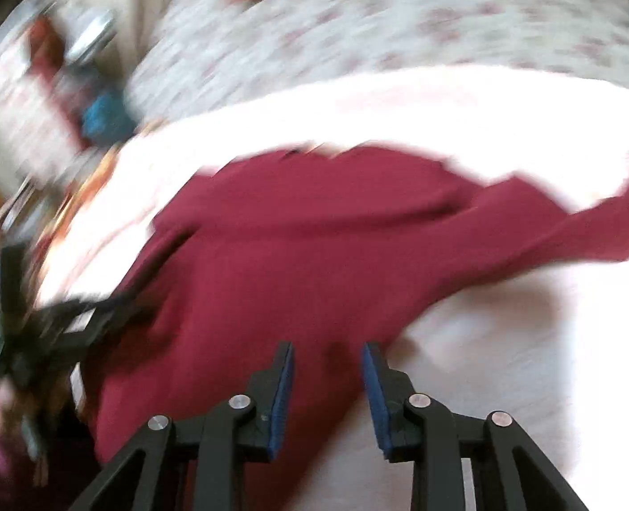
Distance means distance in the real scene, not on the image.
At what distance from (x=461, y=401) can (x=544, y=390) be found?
45 mm

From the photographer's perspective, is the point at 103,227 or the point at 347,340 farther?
the point at 103,227

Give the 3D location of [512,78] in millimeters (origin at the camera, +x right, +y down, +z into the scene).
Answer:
(229, -219, 211)

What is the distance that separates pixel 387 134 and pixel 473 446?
1.129 feet

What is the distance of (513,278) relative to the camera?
132mm

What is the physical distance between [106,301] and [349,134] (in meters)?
0.353

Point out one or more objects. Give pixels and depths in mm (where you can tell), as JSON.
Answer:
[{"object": "quilt", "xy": [388, 22]}, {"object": "garment", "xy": [299, 254], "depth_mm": 196}, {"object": "blanket", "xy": [522, 365], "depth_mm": 99}]

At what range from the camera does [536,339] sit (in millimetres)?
104

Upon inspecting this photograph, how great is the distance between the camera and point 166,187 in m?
0.481

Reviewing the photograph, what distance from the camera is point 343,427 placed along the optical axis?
4.54 inches

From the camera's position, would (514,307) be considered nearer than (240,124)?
Yes

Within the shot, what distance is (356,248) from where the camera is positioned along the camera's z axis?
18.2cm

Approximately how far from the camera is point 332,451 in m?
0.109

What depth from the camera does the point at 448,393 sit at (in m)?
0.105

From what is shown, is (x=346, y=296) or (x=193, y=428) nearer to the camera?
(x=193, y=428)

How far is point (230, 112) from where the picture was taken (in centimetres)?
44.0

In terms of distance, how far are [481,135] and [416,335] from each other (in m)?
0.271

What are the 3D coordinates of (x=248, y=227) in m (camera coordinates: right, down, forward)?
(-0.057, -0.025, 0.232)
